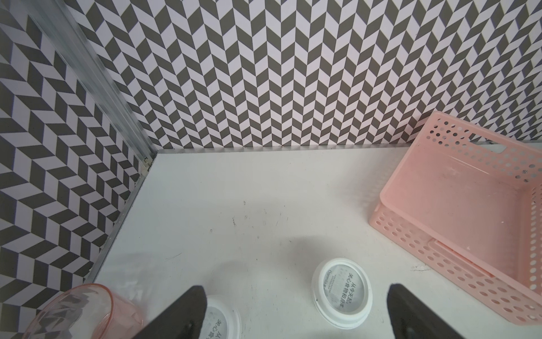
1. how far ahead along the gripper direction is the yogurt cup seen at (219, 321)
~2.1 inches.
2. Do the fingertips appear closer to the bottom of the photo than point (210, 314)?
No.
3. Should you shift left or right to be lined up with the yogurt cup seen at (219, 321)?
Left.
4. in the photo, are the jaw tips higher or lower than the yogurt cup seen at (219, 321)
Higher.
